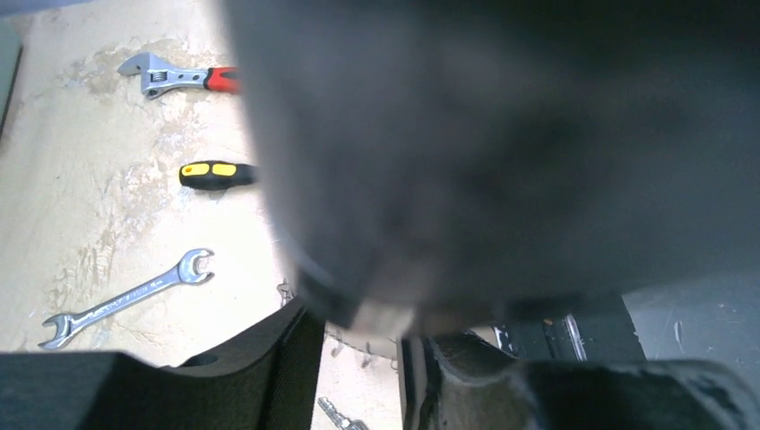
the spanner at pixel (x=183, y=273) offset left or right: Left: 187 mm.
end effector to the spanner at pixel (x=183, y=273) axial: 126 mm.
